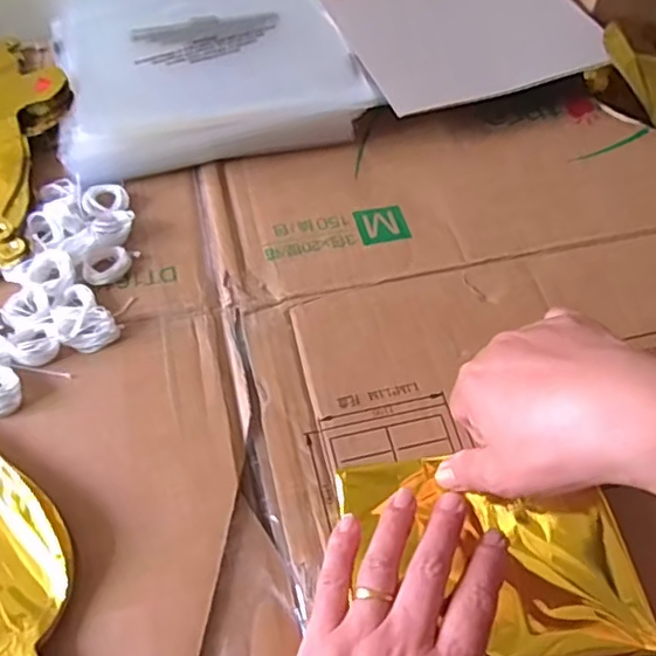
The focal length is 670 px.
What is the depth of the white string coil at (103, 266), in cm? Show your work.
Endpoints: (81, 265), (132, 265)
Actual span ≈ 3.2 cm
Span in the image = 132 - 81 = 51 px
Depth = focal length * actual span / span in the image = 670 * 3.2 / 51 = 42.0 cm
